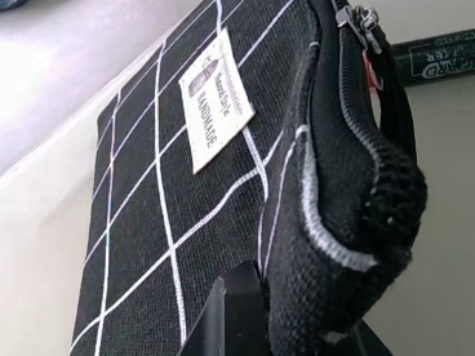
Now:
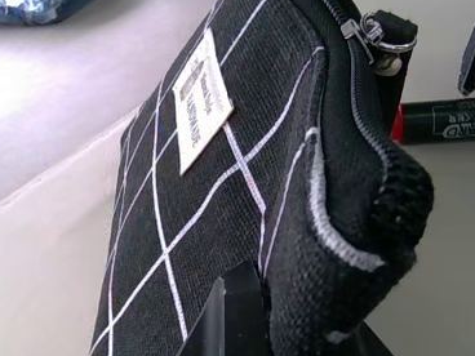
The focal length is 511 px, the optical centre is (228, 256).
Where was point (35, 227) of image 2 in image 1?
[15, 219]
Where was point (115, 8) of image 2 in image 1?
out of view
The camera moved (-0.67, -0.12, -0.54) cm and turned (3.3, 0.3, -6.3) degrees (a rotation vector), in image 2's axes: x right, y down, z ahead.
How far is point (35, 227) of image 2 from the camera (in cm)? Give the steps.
Same point in image 1: (15, 219)
Lens distortion: small
Without the rotation = (15, 219) rotated by (-3.3, -0.3, 6.3) degrees = (16, 225)
Disparity in x = 16 - 35 = -19 px
Pixels from centre = 16 - 228 = -212 px
Depth = (focal length * move right - pixels from centre * move ahead) / disparity = (511 * (-0.67) - (-212) * (-0.54)) / (-19) = (-342.37 - 114.48) / (-19) = -456.85 / (-19) = 24.0 cm
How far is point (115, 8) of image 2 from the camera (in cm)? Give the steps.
Same point in image 1: out of view, so can't triangulate
Depth ~ 48.0 cm
